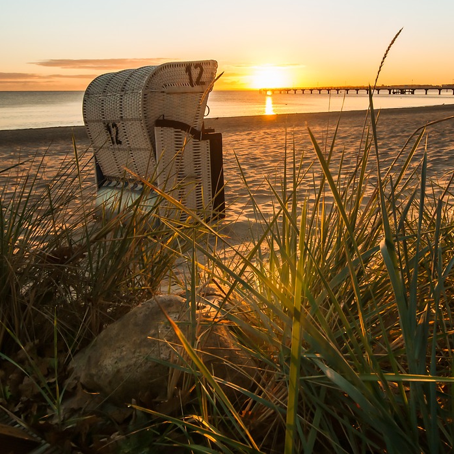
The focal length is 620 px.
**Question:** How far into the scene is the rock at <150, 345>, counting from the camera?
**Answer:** Roughly 189.0 centimeters.

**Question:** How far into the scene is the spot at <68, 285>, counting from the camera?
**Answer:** Roughly 216.5 centimeters.

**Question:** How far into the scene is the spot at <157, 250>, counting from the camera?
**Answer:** Roughly 236.1 centimeters.

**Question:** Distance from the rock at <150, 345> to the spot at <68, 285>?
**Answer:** Approximately 45.7 centimeters.

